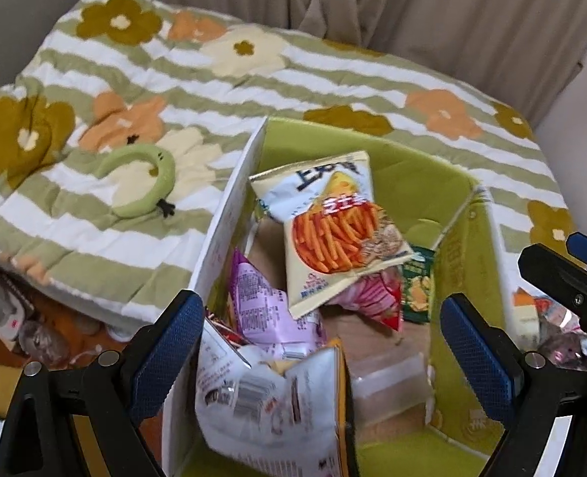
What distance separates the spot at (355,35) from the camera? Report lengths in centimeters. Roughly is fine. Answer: 94
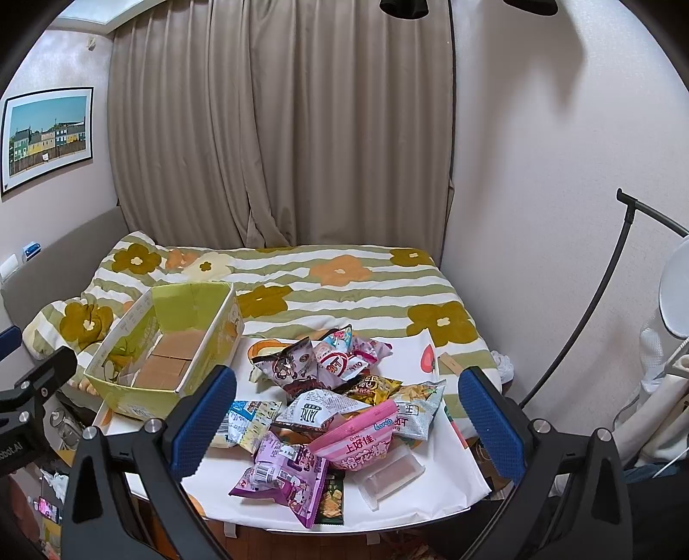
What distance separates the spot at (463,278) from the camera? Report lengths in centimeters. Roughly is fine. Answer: 130
